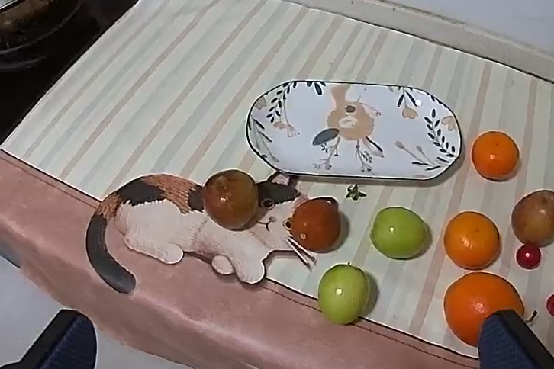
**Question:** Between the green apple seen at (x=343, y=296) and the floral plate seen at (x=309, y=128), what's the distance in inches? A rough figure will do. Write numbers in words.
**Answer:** Ten inches

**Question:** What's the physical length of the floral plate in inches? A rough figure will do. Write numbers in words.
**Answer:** Eleven inches

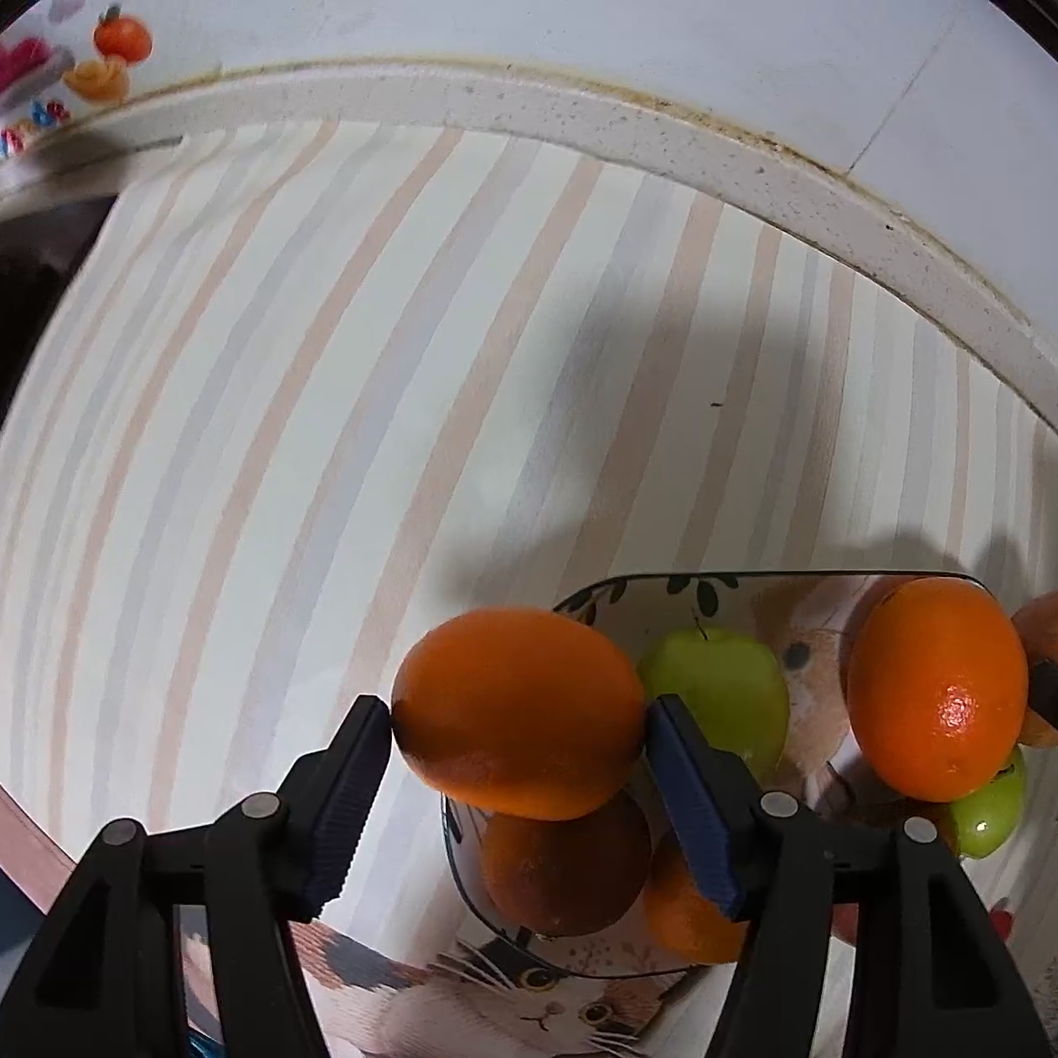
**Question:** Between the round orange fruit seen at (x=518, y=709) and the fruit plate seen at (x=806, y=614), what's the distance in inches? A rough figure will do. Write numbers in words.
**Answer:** Five inches

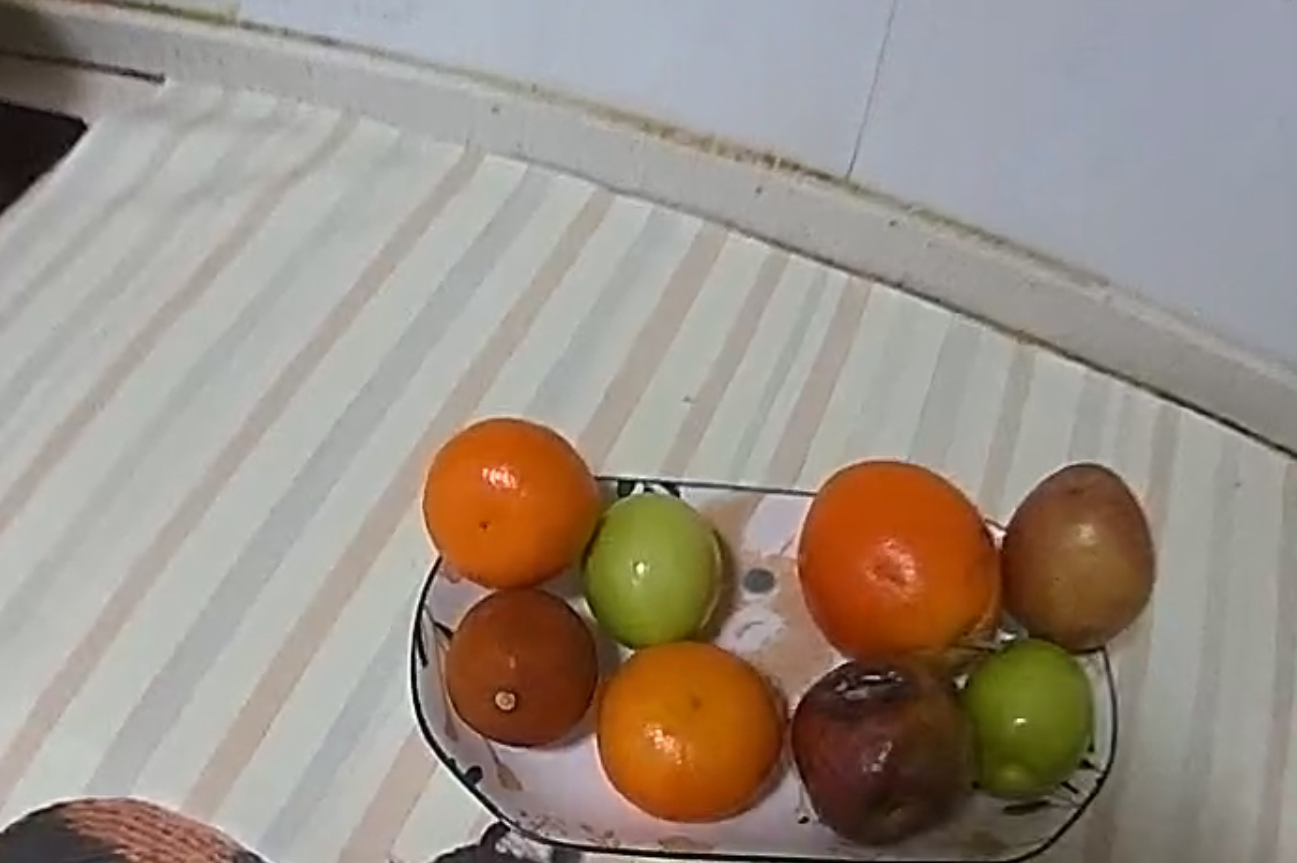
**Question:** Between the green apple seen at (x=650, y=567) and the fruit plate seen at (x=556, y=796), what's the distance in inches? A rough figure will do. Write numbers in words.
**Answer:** Three inches

